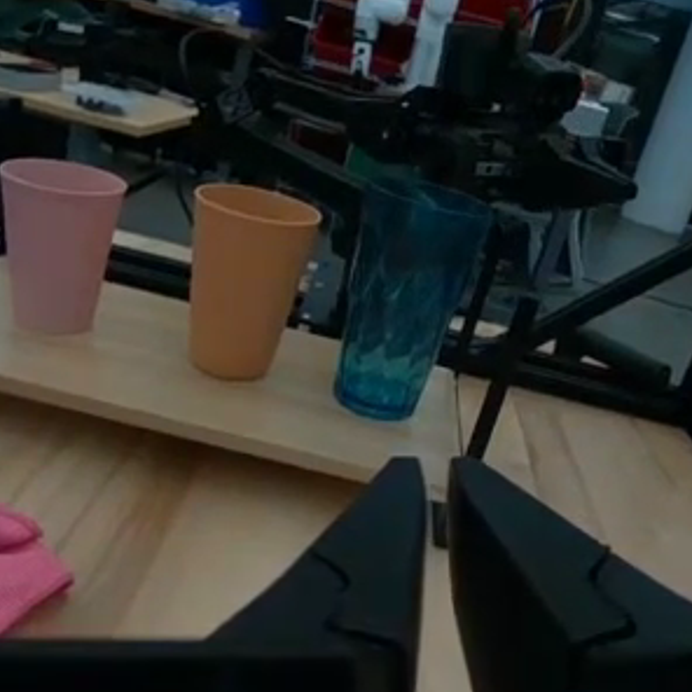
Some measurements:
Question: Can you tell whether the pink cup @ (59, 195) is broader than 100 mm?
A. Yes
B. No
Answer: B. No

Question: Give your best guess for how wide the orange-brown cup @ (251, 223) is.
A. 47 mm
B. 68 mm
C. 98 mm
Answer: B. 68 mm

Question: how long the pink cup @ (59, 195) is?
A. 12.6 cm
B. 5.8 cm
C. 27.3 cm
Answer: A. 12.6 cm

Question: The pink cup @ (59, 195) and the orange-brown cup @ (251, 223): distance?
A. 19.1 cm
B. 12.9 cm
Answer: B. 12.9 cm

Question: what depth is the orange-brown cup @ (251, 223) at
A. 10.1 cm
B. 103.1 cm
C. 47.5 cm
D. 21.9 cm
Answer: C. 47.5 cm

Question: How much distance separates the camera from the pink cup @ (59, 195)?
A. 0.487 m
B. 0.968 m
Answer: A. 0.487 m

